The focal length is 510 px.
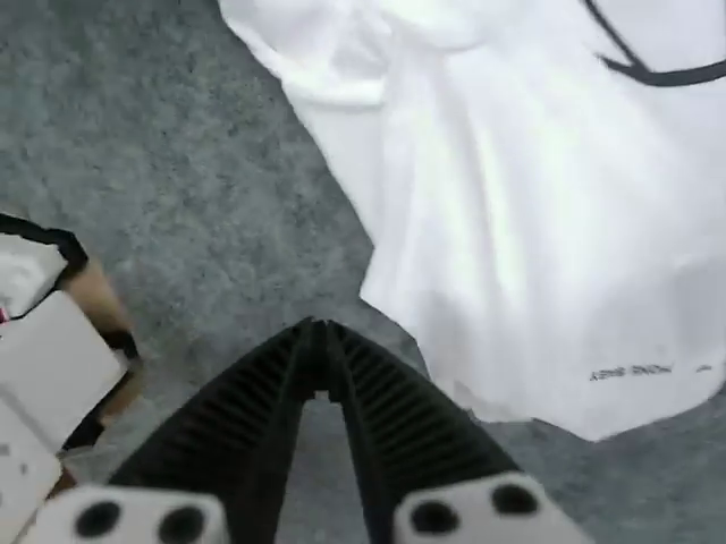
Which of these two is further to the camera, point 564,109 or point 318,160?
point 318,160

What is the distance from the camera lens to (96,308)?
0.751 ft

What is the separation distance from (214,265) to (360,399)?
122mm

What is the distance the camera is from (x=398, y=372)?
11.3 cm

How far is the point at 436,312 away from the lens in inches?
7.72

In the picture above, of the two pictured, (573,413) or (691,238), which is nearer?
(691,238)

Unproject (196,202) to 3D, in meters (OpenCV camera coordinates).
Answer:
(-0.060, -0.024, 0.196)

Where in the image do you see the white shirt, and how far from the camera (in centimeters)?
[511, 204], 17.2 centimeters

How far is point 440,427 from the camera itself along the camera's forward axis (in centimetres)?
9.6

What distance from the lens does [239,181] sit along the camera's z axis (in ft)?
0.62

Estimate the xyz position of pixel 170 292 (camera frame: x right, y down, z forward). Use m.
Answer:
(-0.078, 0.012, 0.218)

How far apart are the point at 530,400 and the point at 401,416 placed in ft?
0.38

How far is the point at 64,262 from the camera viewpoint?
21.2 cm

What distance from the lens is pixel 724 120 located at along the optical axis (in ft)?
0.49

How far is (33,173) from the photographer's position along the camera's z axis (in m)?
0.20

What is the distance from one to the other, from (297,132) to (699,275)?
0.465 ft

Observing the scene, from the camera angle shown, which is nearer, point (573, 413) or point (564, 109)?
point (564, 109)

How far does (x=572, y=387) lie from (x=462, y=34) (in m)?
0.13
